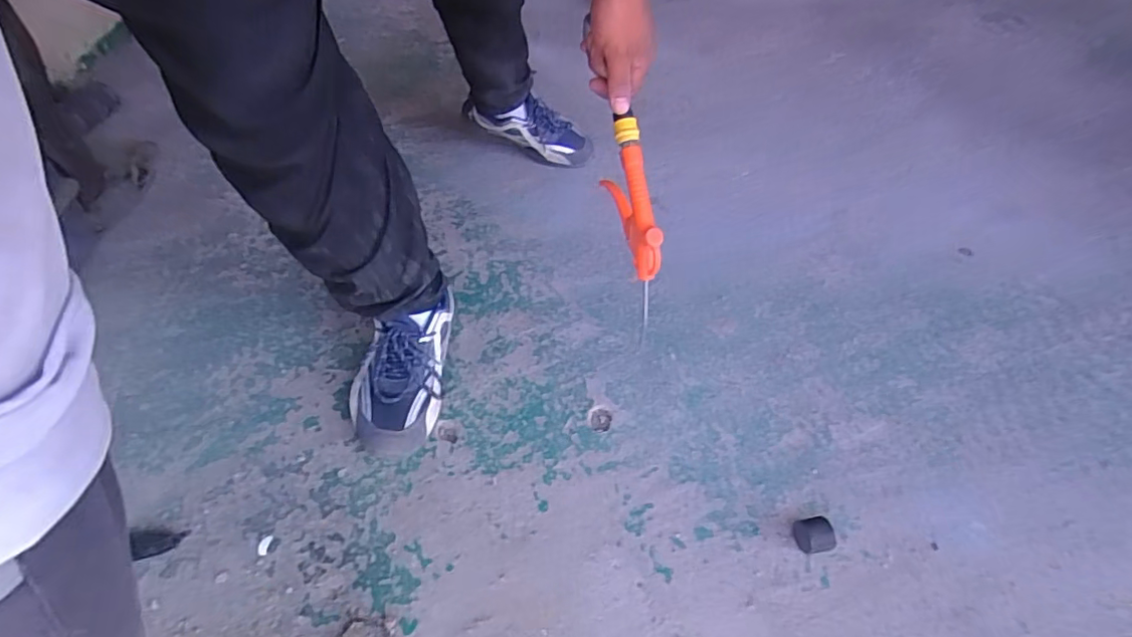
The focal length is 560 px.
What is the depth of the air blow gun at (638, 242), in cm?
62.0
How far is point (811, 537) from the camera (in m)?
0.58
